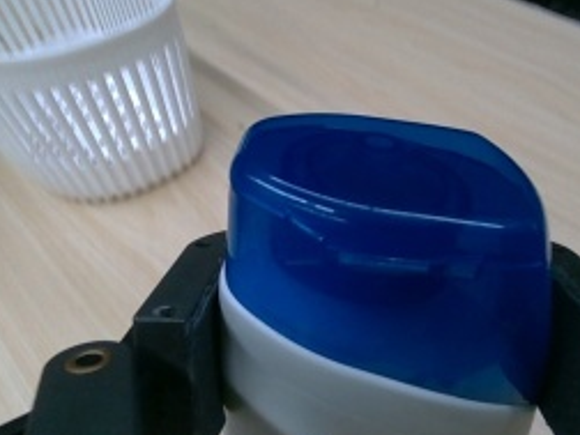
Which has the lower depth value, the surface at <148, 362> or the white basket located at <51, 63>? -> the surface at <148, 362>
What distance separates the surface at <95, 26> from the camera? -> 360 mm
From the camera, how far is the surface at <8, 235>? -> 296 mm
